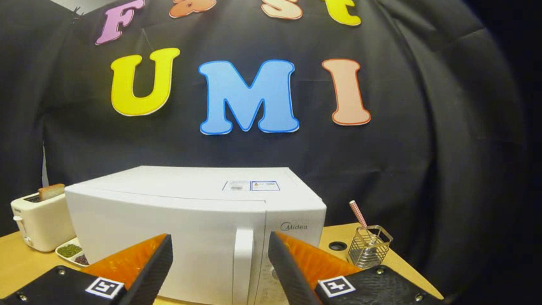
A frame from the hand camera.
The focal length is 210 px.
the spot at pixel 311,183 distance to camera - 0.68m
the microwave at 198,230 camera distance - 0.22m
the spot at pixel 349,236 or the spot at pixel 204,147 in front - the spot at pixel 349,236
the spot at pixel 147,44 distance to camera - 0.62m
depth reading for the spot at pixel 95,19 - 0.57m
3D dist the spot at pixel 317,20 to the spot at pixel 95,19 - 1.13m
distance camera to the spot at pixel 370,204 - 0.67m
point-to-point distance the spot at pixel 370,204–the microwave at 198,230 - 0.65m
